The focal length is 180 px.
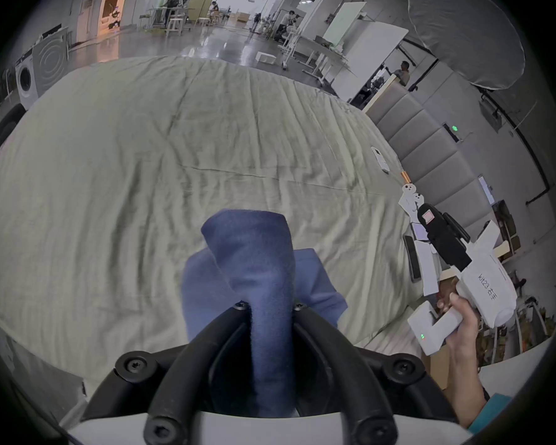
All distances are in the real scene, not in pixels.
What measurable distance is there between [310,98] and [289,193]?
63.4 centimetres

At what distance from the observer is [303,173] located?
41.8cm

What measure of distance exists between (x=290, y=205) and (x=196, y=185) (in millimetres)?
185

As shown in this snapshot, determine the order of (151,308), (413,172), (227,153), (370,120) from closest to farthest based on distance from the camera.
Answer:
1. (151,308)
2. (227,153)
3. (413,172)
4. (370,120)

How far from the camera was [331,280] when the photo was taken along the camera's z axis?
321 millimetres

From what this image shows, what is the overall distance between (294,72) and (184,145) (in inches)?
132.56

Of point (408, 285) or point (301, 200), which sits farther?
point (408, 285)

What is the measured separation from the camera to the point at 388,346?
1.019 ft

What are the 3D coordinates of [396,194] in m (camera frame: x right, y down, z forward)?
(0.490, -0.110, 0.621)

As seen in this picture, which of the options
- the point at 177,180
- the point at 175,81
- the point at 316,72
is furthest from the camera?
the point at 316,72

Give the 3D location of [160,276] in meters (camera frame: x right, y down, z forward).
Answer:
(-0.162, 0.076, 0.204)

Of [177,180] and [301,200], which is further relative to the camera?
[301,200]

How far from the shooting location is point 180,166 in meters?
0.286

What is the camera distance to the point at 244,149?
1.218 feet

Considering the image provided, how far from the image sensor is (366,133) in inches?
30.90

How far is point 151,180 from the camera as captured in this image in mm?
251

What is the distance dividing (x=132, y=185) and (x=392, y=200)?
76.5 cm

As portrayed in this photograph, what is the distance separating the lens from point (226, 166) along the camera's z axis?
0.331 m

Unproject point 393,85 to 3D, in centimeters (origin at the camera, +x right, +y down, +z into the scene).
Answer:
(75.9, -87.2, 74.9)

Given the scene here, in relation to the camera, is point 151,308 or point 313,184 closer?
point 151,308

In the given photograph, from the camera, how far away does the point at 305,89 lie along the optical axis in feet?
2.453

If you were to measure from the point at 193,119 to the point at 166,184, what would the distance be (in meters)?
0.205

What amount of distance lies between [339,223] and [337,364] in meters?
0.371
